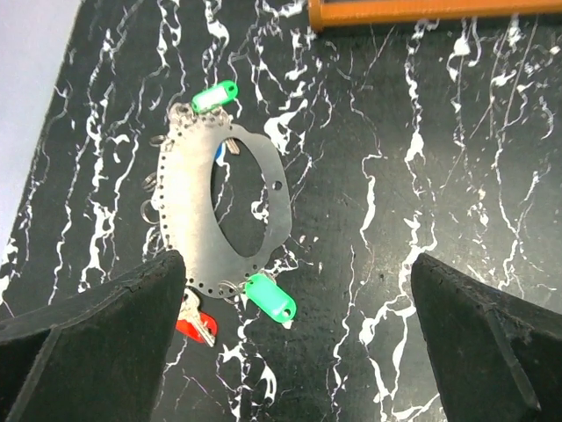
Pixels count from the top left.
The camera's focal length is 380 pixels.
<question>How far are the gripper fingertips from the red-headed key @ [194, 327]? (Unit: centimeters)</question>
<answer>20.3</answer>
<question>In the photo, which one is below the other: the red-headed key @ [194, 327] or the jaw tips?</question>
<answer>the red-headed key @ [194, 327]</answer>
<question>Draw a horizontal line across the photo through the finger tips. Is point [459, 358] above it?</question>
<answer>no</answer>
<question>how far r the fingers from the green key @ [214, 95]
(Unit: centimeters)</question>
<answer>27.3</answer>
